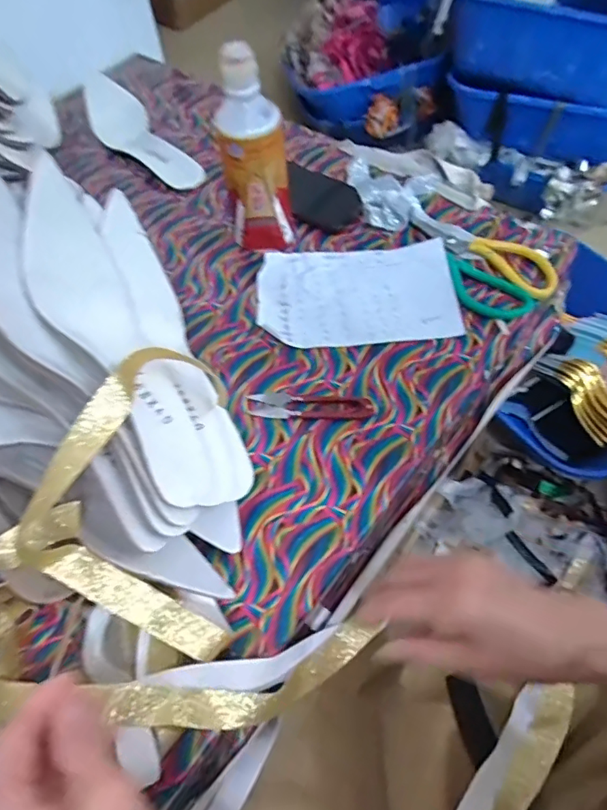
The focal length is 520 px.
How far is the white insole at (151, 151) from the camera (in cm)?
69.4
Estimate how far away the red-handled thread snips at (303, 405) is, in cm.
48.0
